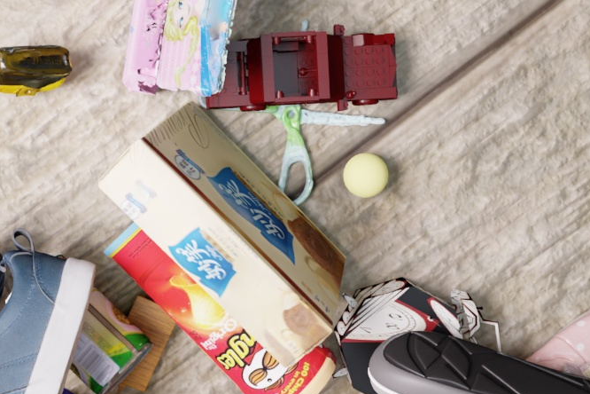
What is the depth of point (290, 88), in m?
0.729
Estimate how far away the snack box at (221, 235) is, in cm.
67.4
